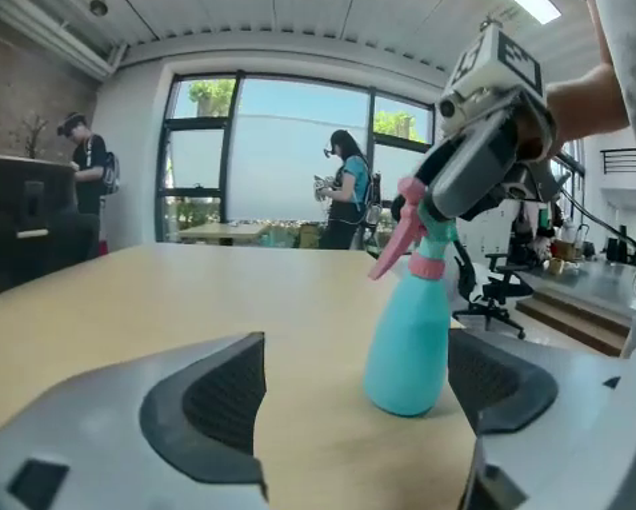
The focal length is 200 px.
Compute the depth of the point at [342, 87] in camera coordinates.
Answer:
Approximately 2.044 metres.
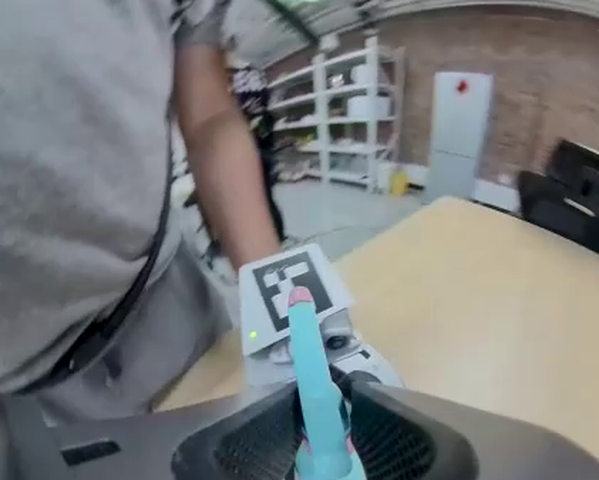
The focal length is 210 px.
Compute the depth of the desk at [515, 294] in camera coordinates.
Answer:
Approximately 0.275 metres.
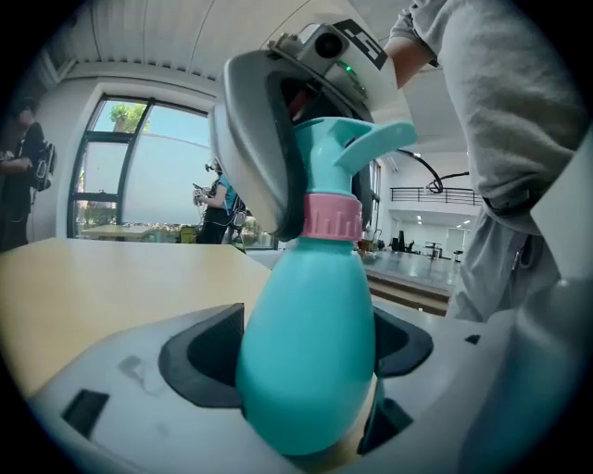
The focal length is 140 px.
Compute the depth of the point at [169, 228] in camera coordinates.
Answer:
Approximately 1.572 metres.
